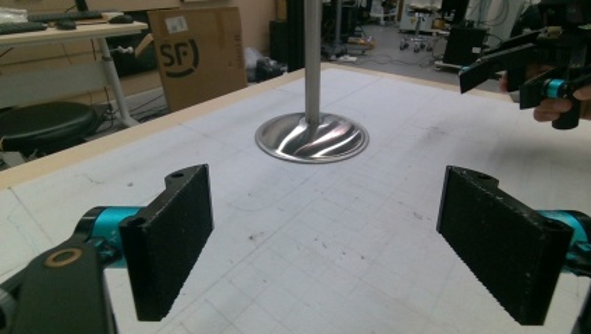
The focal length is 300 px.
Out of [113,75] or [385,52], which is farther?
[385,52]

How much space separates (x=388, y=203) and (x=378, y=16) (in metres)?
4.95

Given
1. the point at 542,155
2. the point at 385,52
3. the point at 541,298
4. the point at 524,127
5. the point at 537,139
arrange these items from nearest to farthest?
the point at 541,298, the point at 542,155, the point at 537,139, the point at 524,127, the point at 385,52

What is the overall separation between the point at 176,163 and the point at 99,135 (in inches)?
71.27

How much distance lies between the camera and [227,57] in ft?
6.24

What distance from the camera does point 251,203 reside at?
288mm

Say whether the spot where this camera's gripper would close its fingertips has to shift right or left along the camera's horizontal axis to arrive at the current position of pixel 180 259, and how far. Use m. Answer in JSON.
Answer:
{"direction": "left", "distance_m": 0.040}

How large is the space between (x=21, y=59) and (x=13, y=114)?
40.38 inches

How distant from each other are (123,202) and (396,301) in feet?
0.84

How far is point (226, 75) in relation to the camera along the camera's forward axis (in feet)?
6.42

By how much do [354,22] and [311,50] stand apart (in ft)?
12.60

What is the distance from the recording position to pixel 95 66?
1.67 meters

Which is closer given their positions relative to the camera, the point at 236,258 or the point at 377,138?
the point at 236,258

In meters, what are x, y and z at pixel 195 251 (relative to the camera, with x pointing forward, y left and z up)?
(0.089, 0.030, -0.025)

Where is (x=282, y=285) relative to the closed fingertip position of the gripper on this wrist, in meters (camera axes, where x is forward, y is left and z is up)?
(0.098, 0.019, -0.076)

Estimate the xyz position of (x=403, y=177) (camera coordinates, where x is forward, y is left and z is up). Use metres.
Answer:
(0.321, -0.114, -0.011)

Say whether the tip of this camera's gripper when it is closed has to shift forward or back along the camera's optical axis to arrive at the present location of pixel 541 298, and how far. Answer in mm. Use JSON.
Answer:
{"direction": "back", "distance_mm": 47}

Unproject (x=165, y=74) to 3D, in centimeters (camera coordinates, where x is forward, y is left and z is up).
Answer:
(179.9, 78.0, 55.3)

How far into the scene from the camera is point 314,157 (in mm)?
350

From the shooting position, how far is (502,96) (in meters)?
0.56

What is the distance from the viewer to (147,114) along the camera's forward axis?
2.12m

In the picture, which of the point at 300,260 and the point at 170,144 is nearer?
the point at 300,260

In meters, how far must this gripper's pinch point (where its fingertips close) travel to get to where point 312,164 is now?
0.23

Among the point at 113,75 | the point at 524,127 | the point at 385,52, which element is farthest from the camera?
the point at 385,52

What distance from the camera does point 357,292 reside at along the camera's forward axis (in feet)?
0.68

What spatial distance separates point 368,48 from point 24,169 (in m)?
3.84

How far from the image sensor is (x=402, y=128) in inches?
16.65
